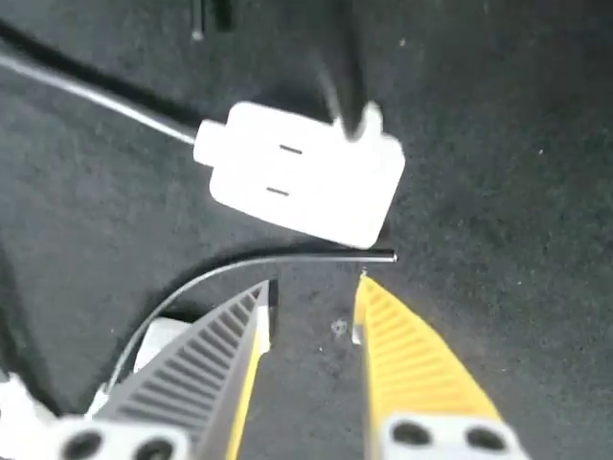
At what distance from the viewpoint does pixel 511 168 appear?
0.452 ft

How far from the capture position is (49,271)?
15.1 cm

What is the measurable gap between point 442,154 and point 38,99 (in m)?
0.12

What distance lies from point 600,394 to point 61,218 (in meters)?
0.21

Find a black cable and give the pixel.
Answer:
(315, 255)

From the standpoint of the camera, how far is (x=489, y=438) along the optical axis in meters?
0.07

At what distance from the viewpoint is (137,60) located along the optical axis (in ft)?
0.41

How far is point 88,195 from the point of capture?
0.14 metres

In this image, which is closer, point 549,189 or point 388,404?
point 388,404

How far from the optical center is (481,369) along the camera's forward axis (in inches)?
6.61

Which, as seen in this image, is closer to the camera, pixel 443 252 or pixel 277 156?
pixel 277 156

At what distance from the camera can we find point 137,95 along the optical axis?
5.07 inches

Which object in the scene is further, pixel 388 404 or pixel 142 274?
pixel 142 274

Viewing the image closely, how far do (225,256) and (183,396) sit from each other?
68 millimetres

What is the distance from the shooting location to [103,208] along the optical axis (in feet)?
0.47

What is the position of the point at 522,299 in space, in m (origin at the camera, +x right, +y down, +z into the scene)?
(0.081, 0.027, 0.156)

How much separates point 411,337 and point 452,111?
0.229 ft

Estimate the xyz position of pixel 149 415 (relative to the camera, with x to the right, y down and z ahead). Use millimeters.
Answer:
(-27, 35, 79)
